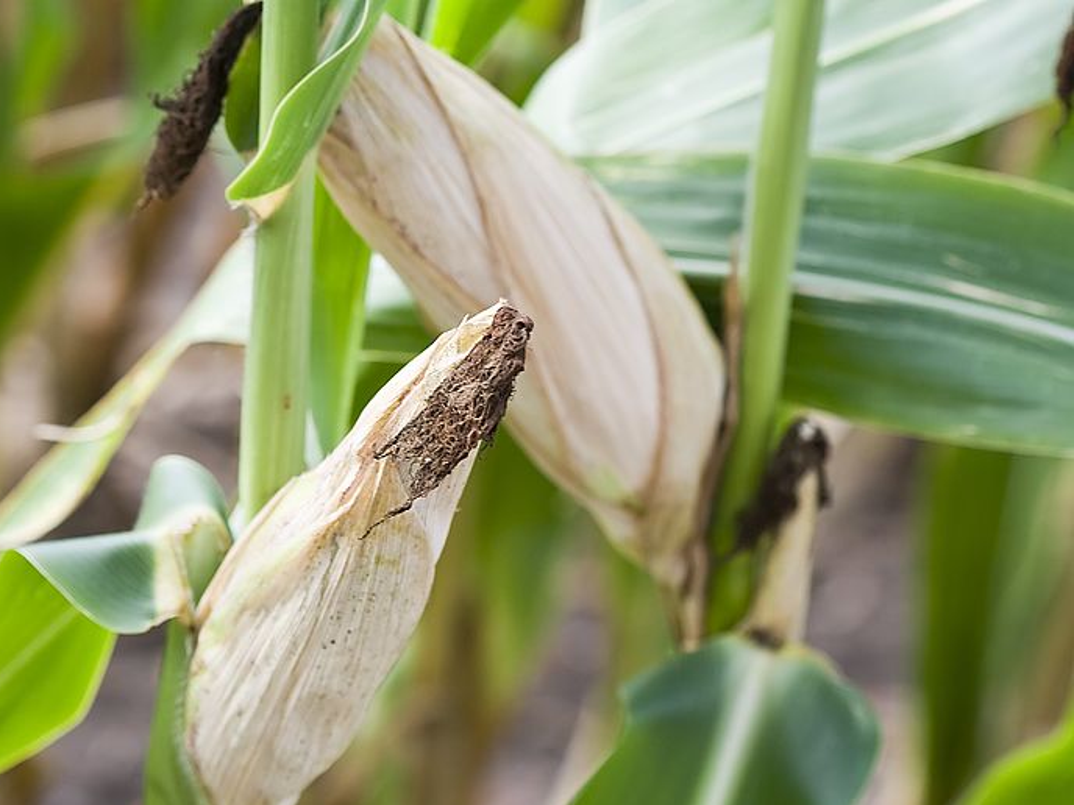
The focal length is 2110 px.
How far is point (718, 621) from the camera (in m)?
0.77
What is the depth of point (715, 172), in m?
0.78
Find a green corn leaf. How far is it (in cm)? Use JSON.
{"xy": [2, 693], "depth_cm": 74.0}
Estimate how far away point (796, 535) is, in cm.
74.3
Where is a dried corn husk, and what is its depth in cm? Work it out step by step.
Pixel: (554, 269)
Opposite edges: (367, 53), (690, 620)
Span in the image = √((690 - 367)² + (620 - 53)²) = 653 px
Physical span ≈ 21.8 cm
Distance = focal length × physical span / span in the image = 2110 × 21.8 / 653 = 70.4 cm
